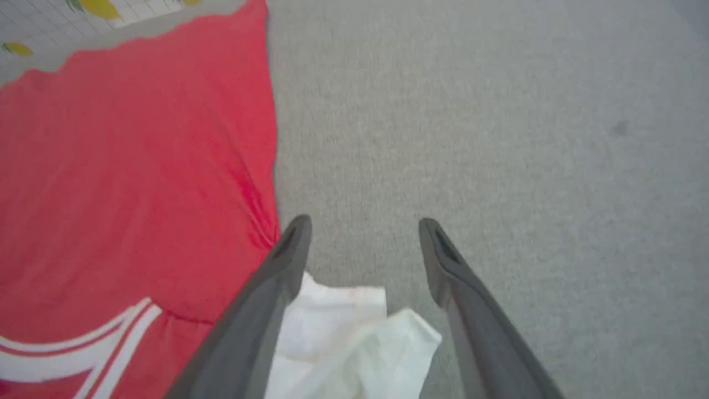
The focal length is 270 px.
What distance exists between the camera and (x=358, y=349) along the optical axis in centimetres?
14.0

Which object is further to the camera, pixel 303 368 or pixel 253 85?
pixel 253 85

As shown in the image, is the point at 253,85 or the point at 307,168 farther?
the point at 253,85

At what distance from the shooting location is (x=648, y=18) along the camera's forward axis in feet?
0.757

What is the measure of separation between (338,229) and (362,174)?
0.039 m

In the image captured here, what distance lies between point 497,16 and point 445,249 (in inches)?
9.89

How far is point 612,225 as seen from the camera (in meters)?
0.160

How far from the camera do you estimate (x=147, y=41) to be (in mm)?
281

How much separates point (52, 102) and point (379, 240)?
1.136 ft

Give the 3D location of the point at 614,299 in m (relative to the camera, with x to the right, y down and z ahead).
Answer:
(0.144, 0.056, 0.146)

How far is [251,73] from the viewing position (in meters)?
0.230

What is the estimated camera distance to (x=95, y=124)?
23.0 cm

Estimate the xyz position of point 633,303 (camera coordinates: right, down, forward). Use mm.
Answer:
(154, 58, 145)

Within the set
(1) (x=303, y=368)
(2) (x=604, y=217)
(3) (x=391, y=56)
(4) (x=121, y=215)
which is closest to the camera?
(1) (x=303, y=368)

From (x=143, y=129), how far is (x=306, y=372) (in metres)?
0.222

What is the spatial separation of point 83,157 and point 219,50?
14.6 centimetres

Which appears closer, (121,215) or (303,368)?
(303,368)

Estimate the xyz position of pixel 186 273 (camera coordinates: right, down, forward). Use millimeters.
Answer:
(-104, 46, 168)

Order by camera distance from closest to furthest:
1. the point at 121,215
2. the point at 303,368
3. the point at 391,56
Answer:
the point at 303,368
the point at 121,215
the point at 391,56

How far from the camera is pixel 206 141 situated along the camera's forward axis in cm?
20.5

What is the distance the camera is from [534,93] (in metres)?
0.198

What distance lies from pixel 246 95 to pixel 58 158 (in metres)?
0.171

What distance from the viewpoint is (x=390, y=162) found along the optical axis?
182 millimetres
